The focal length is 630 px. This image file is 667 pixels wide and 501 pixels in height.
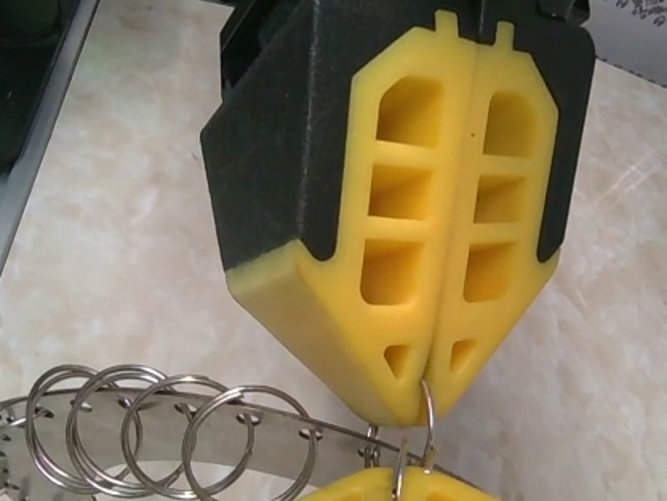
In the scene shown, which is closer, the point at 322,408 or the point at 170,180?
the point at 322,408

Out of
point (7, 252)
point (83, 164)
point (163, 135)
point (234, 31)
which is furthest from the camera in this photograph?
point (163, 135)

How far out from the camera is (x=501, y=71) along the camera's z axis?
9.5cm

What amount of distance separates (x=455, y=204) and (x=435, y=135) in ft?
0.036

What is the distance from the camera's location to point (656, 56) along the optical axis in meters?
0.771

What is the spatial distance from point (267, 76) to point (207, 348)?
0.246m

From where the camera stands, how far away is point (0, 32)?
1.172 ft

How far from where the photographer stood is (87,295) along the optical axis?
317mm

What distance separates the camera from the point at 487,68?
0.094m

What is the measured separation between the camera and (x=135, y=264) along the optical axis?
335mm

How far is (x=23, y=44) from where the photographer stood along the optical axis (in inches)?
14.59

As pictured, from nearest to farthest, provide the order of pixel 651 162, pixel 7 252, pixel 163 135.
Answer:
pixel 7 252, pixel 163 135, pixel 651 162

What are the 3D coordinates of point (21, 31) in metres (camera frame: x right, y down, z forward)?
(-0.170, -0.120, 0.362)

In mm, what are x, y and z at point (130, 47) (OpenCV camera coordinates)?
(-130, -131, 421)

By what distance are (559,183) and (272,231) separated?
0.049 meters

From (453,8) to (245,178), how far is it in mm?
42

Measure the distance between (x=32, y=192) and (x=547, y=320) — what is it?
0.327 meters

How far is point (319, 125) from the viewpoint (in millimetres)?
84

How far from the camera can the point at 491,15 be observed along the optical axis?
0.303 ft

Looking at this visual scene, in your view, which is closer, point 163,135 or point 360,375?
point 360,375

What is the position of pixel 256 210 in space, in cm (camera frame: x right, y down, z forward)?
(-1.2, -0.6, 10.0)

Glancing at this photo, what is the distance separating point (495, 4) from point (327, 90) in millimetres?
31

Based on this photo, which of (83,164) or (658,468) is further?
(658,468)
